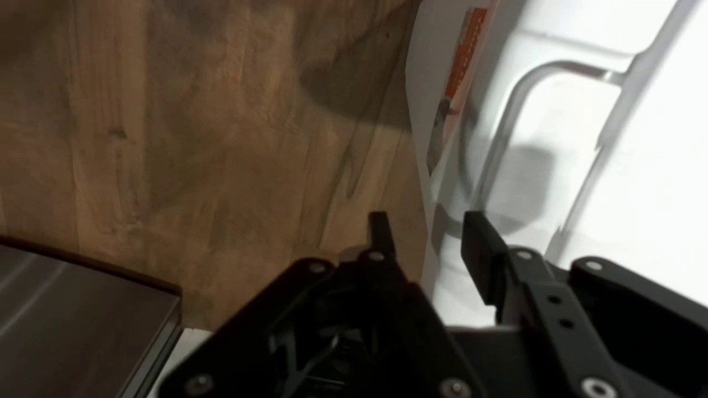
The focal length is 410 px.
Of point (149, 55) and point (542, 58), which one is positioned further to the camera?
point (149, 55)

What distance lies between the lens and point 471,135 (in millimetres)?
166

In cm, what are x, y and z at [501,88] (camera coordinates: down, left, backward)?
(-4.3, -5.5, -15.4)

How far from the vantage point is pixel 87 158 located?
2.639 feet

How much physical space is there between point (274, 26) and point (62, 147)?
0.49 m

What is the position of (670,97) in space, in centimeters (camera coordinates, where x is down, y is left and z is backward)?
(-3.6, -10.8, -14.0)

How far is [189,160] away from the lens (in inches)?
31.36

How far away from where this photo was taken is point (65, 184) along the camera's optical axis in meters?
0.83

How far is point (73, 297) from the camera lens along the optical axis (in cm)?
83.0

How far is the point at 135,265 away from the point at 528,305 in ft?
3.25

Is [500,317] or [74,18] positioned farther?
[74,18]

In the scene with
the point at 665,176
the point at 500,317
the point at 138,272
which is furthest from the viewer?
the point at 138,272

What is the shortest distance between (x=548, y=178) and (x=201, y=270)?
0.88m

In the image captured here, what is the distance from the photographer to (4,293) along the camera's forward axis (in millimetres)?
794

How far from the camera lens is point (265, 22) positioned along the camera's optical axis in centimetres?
68.0

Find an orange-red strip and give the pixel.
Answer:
(467, 52)

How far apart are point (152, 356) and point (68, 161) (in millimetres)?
423

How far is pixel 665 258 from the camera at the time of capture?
172 mm
